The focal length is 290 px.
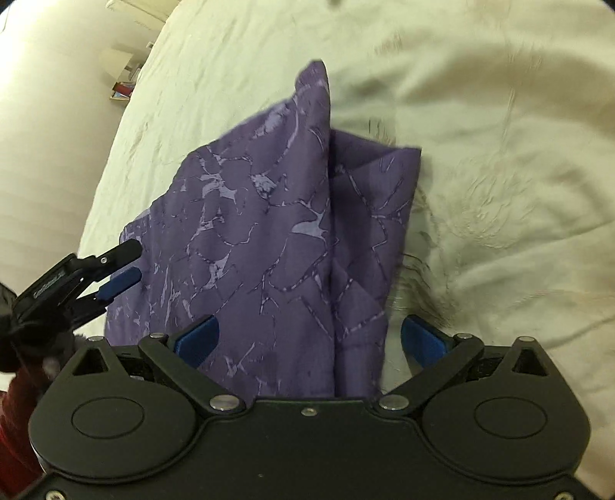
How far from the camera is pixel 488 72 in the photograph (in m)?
0.12

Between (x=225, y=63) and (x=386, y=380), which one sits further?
(x=225, y=63)

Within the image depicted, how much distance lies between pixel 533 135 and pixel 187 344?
189mm

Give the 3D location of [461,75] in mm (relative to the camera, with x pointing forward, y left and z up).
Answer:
(130, -91, 110)

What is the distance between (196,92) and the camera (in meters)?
0.40

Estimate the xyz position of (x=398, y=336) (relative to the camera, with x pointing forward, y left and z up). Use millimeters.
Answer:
(148, -48, -43)

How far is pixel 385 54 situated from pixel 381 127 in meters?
0.07

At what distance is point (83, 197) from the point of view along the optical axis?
4.047 feet

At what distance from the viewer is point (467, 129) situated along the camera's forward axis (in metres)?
0.13

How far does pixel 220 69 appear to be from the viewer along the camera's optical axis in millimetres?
363

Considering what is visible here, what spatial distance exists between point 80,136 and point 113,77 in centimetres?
49.5

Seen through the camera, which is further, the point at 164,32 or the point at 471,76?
the point at 164,32

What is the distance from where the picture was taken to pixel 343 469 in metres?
0.04

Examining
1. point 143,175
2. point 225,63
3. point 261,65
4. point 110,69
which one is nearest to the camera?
point 261,65

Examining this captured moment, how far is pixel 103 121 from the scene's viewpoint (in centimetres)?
130.0

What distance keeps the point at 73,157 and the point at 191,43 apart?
4.023 ft

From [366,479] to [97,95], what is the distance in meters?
2.13

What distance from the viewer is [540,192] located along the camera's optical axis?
103 mm

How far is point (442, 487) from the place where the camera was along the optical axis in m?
0.03

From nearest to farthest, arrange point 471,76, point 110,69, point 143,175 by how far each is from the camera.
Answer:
point 471,76
point 143,175
point 110,69

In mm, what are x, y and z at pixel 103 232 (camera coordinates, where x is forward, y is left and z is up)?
(542, 484, 60)

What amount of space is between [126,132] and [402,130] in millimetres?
880

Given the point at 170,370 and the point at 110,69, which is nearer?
the point at 170,370
